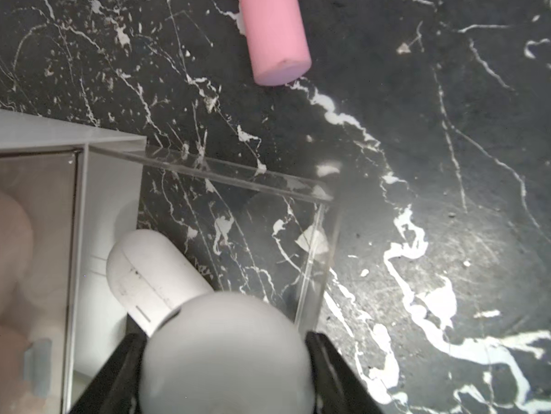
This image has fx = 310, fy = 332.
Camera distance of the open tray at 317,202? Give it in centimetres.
around 15.8 centimetres
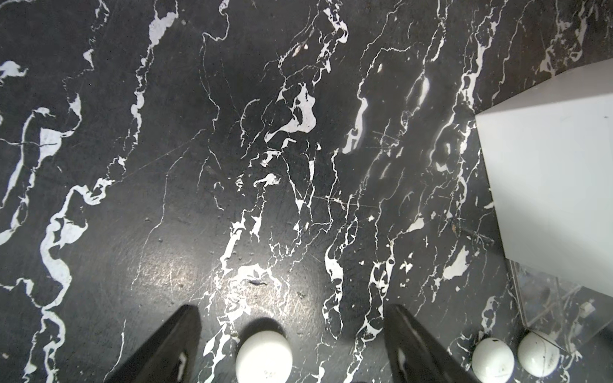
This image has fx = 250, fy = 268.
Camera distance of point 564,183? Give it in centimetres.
around 22.9 centimetres
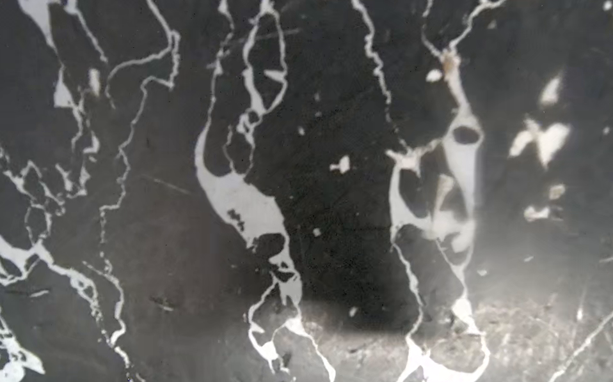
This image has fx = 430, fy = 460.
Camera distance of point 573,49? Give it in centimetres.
around 11.0 centimetres
